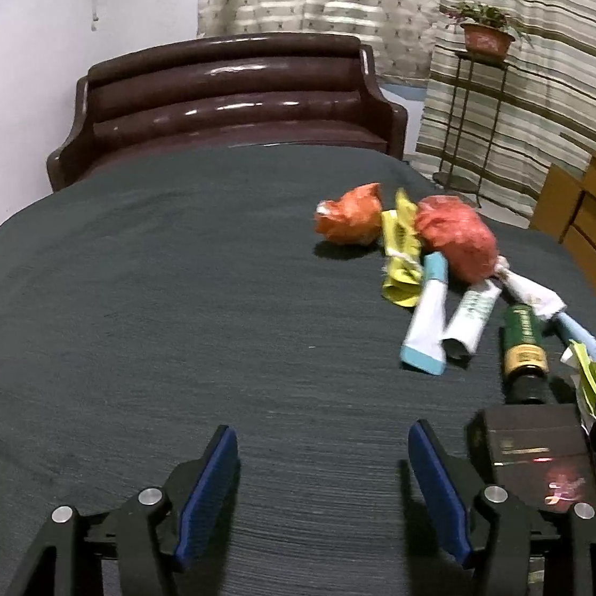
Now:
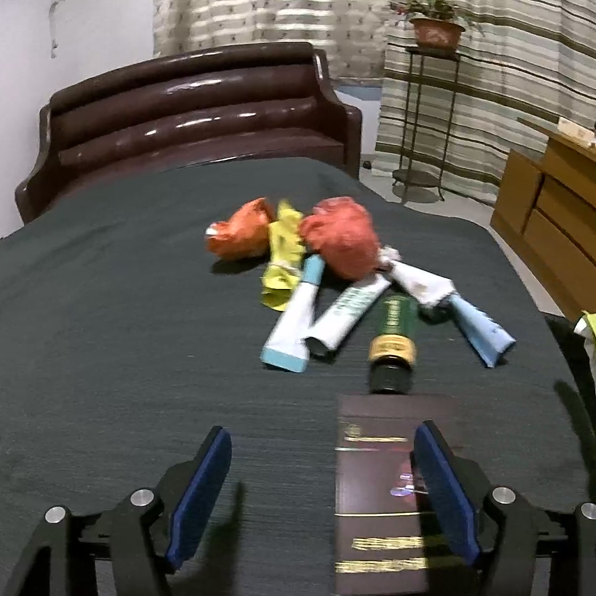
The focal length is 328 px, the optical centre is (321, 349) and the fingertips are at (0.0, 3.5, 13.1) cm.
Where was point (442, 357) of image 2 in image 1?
[558, 371]
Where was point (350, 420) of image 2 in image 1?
[503, 432]
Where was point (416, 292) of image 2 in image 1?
[531, 304]
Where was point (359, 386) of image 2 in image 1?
[495, 393]
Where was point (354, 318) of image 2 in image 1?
[483, 323]
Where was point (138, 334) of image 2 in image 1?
[238, 315]
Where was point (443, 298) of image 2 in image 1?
[556, 313]
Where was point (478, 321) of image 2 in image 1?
[585, 339]
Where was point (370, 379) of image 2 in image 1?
[508, 388]
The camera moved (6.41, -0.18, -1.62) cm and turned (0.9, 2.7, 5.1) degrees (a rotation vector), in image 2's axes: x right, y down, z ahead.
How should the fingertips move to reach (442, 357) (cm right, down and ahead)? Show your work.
In image 1: (558, 371)
Lens distortion: too large to triangulate
Estimated depth ≈ 18.6 cm
Right of the camera ≈ 7.2 cm
Down from the camera ≈ 0.5 cm
Offset = (right, down, depth) - fingertips = (7.2, 0.5, 18.6) - (0.0, 3.5, 13.1) = (7.2, -3.0, 5.5) cm
Is that point where the fingertips would close? no
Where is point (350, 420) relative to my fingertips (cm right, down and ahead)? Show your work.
In image 1: (503, 432)
Lens distortion: too large to triangulate
Estimated depth ≈ 12.9 cm
Right of the camera = (x - centre x) · depth / focal length = (350 - 321) · 12.9 / 328 = 1.1 cm
Down from the camera = (y - centre y) · depth / focal length = (420 - 349) · 12.9 / 328 = 2.8 cm
Offset = (right, down, depth) - fingertips = (1.1, 2.8, 12.9) - (0.0, 3.5, 13.1) = (1.1, -0.7, -0.2) cm
Is that point where the fingertips would close? yes
